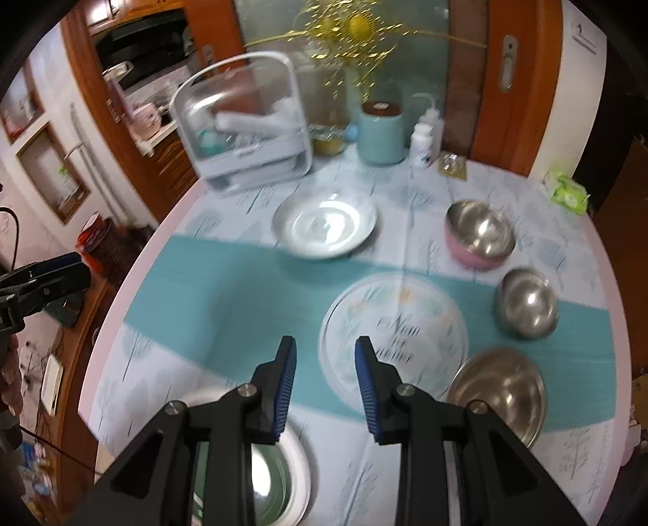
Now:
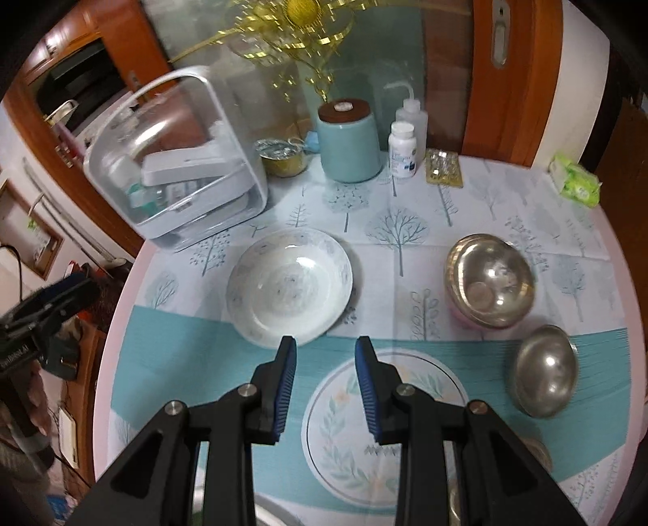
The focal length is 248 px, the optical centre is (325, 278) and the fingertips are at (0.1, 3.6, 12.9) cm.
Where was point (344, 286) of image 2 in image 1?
[368, 225]
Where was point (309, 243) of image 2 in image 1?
[344, 195]
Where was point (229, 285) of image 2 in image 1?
[275, 215]
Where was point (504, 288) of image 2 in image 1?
[492, 240]
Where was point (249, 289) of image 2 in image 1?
[290, 219]
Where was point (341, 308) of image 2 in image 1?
[363, 239]
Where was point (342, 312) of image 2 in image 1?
[363, 242]
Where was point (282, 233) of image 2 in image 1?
[322, 186]
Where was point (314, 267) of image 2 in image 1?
[344, 211]
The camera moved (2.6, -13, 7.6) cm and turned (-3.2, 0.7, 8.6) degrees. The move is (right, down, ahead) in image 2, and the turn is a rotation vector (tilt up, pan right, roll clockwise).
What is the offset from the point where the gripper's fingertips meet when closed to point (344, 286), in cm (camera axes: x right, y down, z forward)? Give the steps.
Same point in image 1: (368, 225)
Lens distortion: small
With the camera's turn undone = (368, 225) rotated by (3.2, -0.7, -8.6) degrees = (356, 205)
Shift in y = 205 − 286 = -81 px
Pixels from centre = 205 − 278 = -73 px
Depth = (focal length × move down − pixels from centre × move ahead) / shift = (248 × (-13) − (-73) × 7.6) / (-81) = (-3224 − (-554.8)) / (-81) = -2669.2 / (-81) = 33.0 cm
Right of the camera = (x − centre x) × depth / focal length = (344 − 325) × 33.0 / 248 = 2.5 cm
Down from the camera = (y − centre y) × depth / focal length = (286 − 278) × 33.0 / 248 = 1.1 cm
From the fingertips = (right, down, depth) − fingertips = (2.5, 1.1, 33.0) − (0.1, 3.6, 12.9) = (2.4, -2.5, 20.1) cm
Would the fingertips close on that exact spot? no
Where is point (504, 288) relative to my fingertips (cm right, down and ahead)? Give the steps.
Same point in image 1: (492, 240)
Lens distortion: too large to triangulate
Depth ≈ 25.0 cm
Right of the camera ≈ 22.3 cm
Down from the camera ≈ 1.2 cm
From the fingertips = (right, down, depth) − fingertips = (22.3, 1.2, 25.0) − (0.1, 3.6, 12.9) = (22.2, -2.4, 12.1) cm
Would the fingertips close on that exact spot? no
